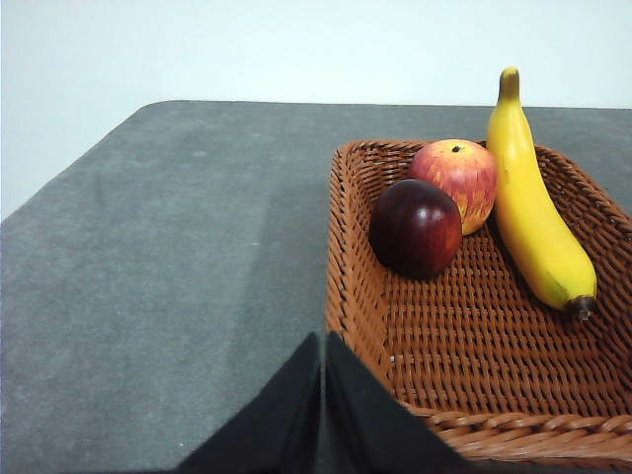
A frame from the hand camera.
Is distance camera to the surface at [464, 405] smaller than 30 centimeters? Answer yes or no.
Yes

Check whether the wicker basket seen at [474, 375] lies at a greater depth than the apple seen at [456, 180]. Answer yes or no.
No

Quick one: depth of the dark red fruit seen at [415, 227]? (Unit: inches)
11.5 inches

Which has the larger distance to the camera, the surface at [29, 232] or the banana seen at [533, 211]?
The surface at [29, 232]

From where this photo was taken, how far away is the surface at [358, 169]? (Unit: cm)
39.2 centimeters

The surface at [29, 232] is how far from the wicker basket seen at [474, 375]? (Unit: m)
0.366 meters

